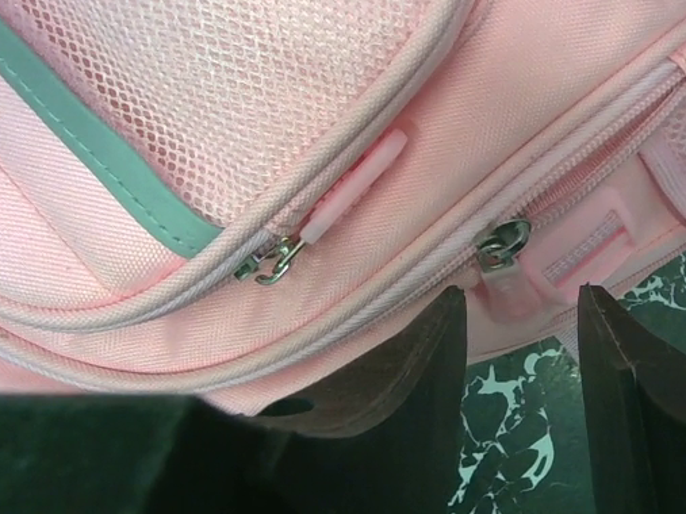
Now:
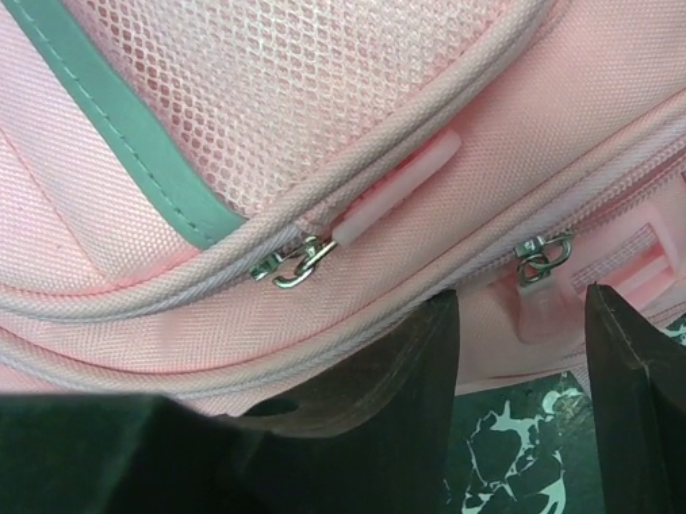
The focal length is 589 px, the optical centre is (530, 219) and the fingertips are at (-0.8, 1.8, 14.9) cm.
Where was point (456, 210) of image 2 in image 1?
[412, 202]
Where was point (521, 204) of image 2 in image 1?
[474, 194]
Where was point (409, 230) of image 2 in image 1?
[371, 223]
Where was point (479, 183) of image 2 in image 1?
[430, 175]
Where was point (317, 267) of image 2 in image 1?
[292, 264]
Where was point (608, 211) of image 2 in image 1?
[561, 194]
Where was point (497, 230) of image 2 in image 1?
[454, 220]
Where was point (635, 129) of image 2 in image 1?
[574, 112]
